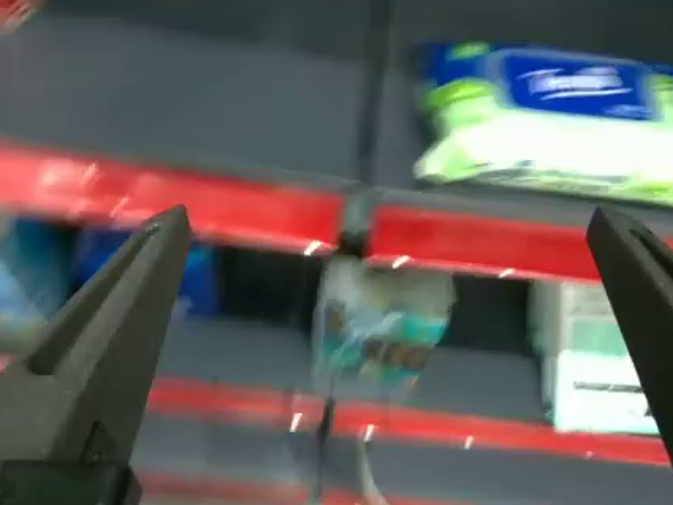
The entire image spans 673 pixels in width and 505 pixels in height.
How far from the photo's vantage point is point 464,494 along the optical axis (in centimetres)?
75.1

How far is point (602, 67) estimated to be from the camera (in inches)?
13.28

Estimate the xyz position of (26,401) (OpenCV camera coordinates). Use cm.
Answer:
(-4.3, 2.1, 7.3)

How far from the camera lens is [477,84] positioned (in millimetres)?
329

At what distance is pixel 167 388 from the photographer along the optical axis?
68.8 centimetres

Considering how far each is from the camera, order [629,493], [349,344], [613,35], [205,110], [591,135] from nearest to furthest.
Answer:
[591,135] → [205,110] → [613,35] → [349,344] → [629,493]

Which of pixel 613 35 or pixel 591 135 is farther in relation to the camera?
pixel 613 35

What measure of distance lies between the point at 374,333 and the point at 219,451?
33.5 centimetres

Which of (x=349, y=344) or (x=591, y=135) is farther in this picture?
(x=349, y=344)

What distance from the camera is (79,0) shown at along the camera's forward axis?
0.42 metres

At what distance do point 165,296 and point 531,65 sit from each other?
0.31m

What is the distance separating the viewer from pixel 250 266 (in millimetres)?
780

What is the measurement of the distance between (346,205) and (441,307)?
22.8 centimetres

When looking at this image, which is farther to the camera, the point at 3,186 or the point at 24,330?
the point at 24,330

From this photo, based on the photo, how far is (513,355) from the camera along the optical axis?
28.21 inches

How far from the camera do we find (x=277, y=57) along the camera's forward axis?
40.4 centimetres

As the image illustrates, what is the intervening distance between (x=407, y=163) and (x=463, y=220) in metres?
0.06

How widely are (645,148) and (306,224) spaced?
0.706 feet

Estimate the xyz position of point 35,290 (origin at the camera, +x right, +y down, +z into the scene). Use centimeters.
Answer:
(-37.9, 4.8, 65.6)

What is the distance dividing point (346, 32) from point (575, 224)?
9.61 inches

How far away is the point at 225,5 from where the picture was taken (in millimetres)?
437

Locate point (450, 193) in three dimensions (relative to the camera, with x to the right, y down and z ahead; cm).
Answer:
(7.4, -3.8, 33.4)

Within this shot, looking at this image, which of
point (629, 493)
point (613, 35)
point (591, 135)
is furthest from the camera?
point (629, 493)
